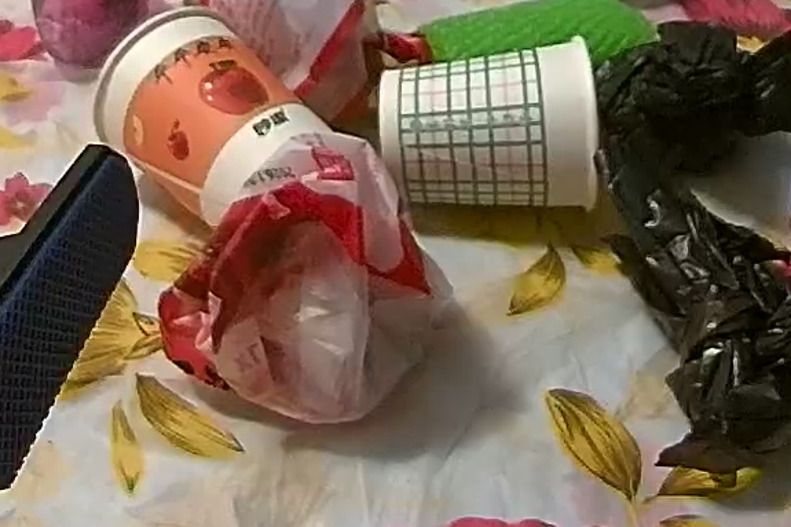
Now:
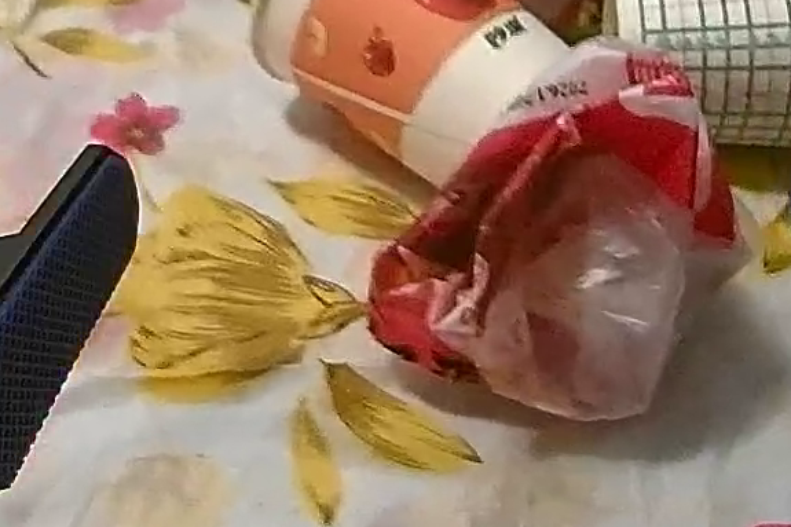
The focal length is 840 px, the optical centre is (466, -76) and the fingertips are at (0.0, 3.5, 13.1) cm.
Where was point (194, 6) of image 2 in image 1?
[70, 100]
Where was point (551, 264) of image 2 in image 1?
[277, 303]
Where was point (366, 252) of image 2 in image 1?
[159, 293]
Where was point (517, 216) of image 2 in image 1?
[242, 267]
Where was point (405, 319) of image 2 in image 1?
[183, 342]
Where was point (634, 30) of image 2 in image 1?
[391, 115]
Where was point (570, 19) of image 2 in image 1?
[360, 103]
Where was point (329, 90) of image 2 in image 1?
[149, 169]
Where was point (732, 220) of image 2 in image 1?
[422, 274]
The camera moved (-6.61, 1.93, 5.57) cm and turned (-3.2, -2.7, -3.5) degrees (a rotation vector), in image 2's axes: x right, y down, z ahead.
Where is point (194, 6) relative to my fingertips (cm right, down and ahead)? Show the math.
In image 1: (70, 100)
Lens distortion: too large to triangulate
Estimated depth ≈ 30.7 cm
Right of the camera ≈ -10.4 cm
Down from the camera ≈ 3.1 cm
Offset = (right, down, depth) - fingertips = (-10.4, 3.1, 30.7) - (0.0, 3.5, 13.1) = (-10.4, -0.4, 17.6) cm
Would the fingertips close on that exact spot? no
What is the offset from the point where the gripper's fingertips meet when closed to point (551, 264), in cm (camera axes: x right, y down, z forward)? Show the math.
In image 1: (277, 303)
Lens distortion: too large to triangulate
Estimated depth ≈ 16.3 cm
Right of the camera ≈ 1.7 cm
Down from the camera ≈ 7.0 cm
Offset = (right, down, depth) - fingertips = (1.7, 7.0, 16.3) - (0.0, 3.5, 13.1) = (1.7, 3.5, 3.2) cm
Would the fingertips close on that exact spot? no
